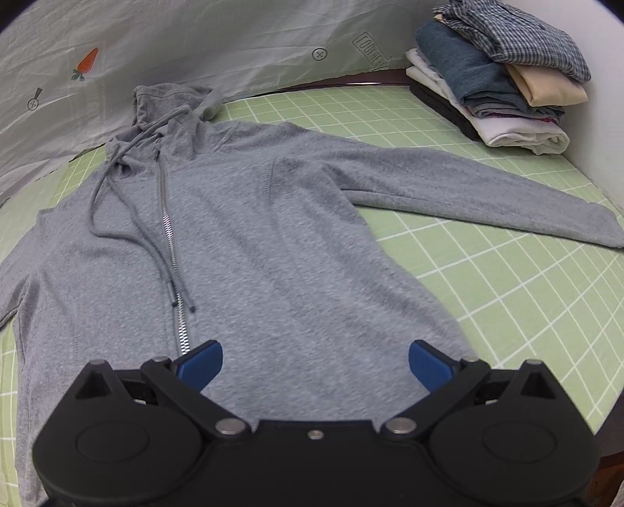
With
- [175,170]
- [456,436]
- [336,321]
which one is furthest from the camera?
[175,170]

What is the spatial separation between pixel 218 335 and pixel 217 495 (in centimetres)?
15.6

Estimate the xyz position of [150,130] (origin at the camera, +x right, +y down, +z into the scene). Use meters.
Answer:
(-0.272, -0.227, 0.373)

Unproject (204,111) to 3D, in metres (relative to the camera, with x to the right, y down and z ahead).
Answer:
(-0.177, -0.245, 0.375)

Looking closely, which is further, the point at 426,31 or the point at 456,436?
the point at 426,31

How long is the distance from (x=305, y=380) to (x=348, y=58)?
0.568 metres

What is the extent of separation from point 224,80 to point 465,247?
1.652 feet

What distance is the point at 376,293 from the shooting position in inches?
7.57

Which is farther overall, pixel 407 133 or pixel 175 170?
pixel 407 133

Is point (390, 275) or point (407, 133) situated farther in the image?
point (407, 133)

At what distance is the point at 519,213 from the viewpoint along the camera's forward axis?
0.893 ft

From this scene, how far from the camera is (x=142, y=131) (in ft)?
1.264

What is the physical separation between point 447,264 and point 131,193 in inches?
13.55

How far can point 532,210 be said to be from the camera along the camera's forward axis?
10.95 inches

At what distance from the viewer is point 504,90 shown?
311 millimetres

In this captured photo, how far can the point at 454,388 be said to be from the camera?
0.069m

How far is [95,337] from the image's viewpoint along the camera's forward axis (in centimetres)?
17.4

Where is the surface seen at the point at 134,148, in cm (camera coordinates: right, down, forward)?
(-26.0, -17.2, 32.4)

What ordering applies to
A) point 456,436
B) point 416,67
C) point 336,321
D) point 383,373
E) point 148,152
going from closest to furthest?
point 456,436 → point 383,373 → point 336,321 → point 148,152 → point 416,67

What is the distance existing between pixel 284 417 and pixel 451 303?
14.7 centimetres

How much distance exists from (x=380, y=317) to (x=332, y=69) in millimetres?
519

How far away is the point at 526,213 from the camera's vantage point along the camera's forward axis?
10.71 inches

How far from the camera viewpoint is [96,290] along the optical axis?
0.199 metres
